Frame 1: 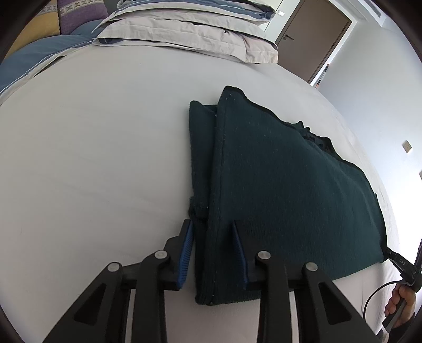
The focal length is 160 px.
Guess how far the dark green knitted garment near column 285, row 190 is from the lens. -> Approx. 151 mm
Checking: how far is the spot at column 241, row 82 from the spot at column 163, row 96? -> Approx. 232 mm
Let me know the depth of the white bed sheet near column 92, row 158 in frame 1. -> Approx. 119 mm
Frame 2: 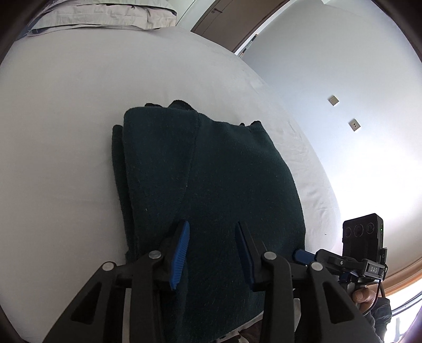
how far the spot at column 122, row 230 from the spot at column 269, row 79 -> Approx. 2416 mm
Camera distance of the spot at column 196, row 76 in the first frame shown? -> Approx. 280 mm
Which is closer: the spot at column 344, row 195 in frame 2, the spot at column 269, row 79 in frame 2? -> The spot at column 344, row 195 in frame 2
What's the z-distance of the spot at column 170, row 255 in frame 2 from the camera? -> Approx. 77 mm
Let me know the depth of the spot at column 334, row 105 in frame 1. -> Approx. 1689 mm
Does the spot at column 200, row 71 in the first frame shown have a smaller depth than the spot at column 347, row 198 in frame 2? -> Yep
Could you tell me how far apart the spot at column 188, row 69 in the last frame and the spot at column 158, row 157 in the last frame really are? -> Approx. 371 mm
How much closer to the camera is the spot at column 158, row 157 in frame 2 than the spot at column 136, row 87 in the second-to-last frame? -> 64 mm
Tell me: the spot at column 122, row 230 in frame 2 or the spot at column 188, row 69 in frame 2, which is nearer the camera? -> The spot at column 122, row 230 in frame 2
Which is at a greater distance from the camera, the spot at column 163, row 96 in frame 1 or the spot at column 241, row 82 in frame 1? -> The spot at column 241, row 82 in frame 1
